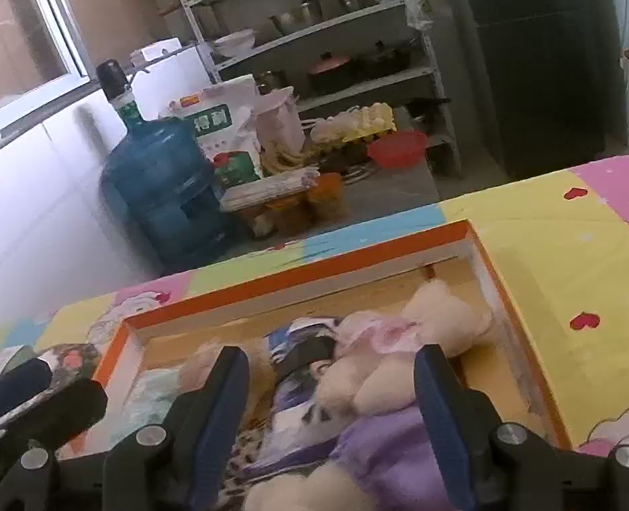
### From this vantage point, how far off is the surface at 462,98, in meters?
Somewhere near 1.979 meters.

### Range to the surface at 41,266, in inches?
29.6 inches or so.

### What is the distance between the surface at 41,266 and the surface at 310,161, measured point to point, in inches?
35.3 inches or so.

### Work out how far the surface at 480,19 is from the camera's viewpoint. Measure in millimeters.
Somewhere near 1369 millimeters.

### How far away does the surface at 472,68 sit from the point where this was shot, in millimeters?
Around 1729 millimeters.

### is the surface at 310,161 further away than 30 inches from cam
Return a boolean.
true

